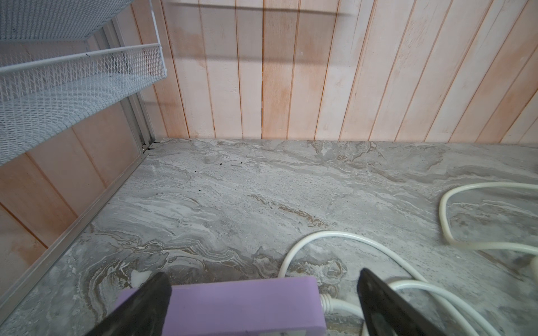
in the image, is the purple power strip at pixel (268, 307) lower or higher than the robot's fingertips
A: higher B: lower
B
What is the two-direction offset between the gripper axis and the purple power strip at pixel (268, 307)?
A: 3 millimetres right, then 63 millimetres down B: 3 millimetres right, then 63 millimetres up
A
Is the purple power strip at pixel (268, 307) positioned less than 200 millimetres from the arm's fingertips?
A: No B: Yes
B
